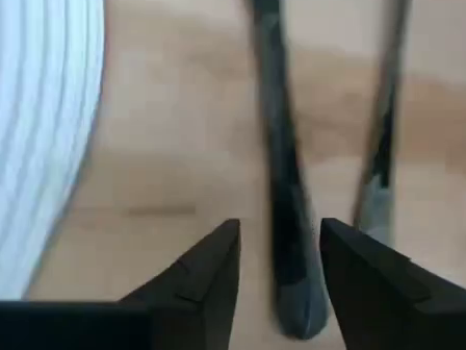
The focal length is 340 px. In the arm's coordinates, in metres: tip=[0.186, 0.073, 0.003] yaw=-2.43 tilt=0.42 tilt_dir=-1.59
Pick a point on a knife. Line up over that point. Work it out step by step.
Knife: pixel (279, 197)
Spot straight below the gripper: (262, 221)
Error right in the image ~ 0.006 m
Error up in the image ~ 0.009 m
Image right, in the arm's axes = (cos(yaw), sin(yaw)) = (cos(-2.43), sin(-2.43)) = (-0.757, -0.653)
Image up, in the arm's axes = (-sin(yaw), cos(yaw)) = (0.653, -0.757)
Move = error right * image right + error up * image up = 0.006 * (-0.757, -0.653) + 0.009 * (0.653, -0.757) = (0.001, -0.011) m
Goal = tip + move = (0.186, 0.073) + (0.001, -0.011) = (0.187, 0.062) m
Distance to move = sqrt(0.001**2 + (-0.011)**2) = 0.011 m
Lined up to begin with (within 0.02 m)? 0.011 < 0.02, so yes
